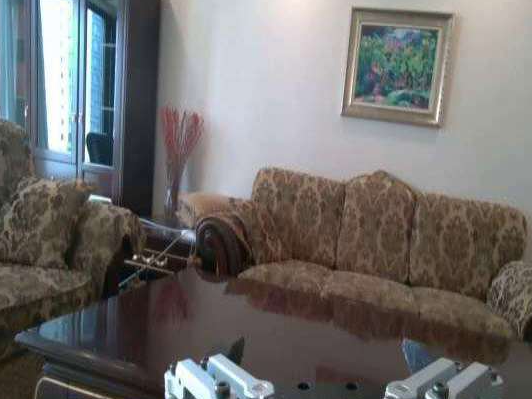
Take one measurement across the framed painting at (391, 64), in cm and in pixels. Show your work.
True size ≈ 76.5 cm
Endpoints: (348, 60), (446, 70)
Apparent size = √((446 − 348)² + (70 − 60)²) = 99 px
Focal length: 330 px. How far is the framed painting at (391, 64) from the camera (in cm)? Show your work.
Distance from the camera = focal length × true size / apparent size = 330 × 76.5 / 99 = 255.0 cm
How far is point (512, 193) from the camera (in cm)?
244.8
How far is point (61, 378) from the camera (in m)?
0.866
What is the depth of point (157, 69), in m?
3.034
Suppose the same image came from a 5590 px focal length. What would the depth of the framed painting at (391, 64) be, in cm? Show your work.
Distance from the camera = focal length × true size / apparent size = 5590 × 76.5 / 99 = 4319.5 cm
